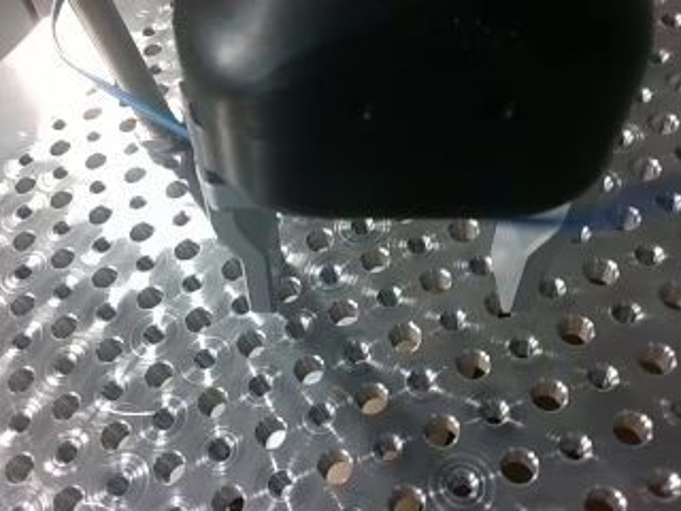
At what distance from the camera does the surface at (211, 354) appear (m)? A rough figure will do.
0.19 meters

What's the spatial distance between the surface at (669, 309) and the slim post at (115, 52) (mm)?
181 millimeters

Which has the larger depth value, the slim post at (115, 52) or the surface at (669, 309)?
the slim post at (115, 52)

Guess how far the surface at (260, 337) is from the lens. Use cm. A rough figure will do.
19 centimeters

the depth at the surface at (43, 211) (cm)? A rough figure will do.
24 centimeters

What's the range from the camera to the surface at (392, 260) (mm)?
195 millimeters

